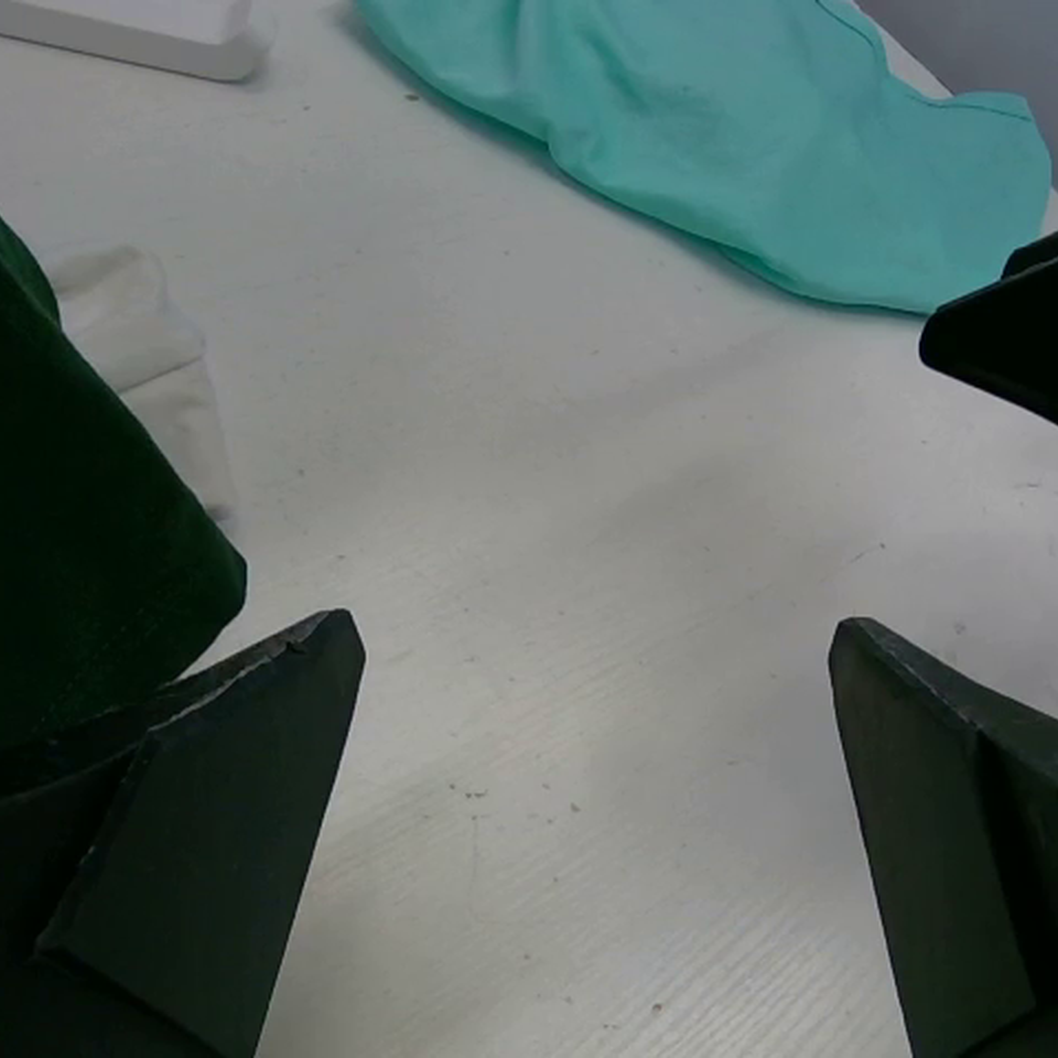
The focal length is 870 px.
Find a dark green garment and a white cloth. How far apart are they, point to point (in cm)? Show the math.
Dark green garment: pixel (89, 574), depth: about 17.2 cm
White cloth: pixel (122, 320), depth: about 27.8 cm
Gap across the image: about 9.5 cm
Depth gap = 27.8 - 17.2 = 10.6 cm
Distance = sqrt(gap across the image^2 + depth gap^2) = sqrt(9.5^2 + 10.6^2) = 14.2 cm
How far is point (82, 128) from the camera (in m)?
0.377
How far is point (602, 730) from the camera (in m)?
0.308
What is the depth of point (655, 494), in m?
0.367
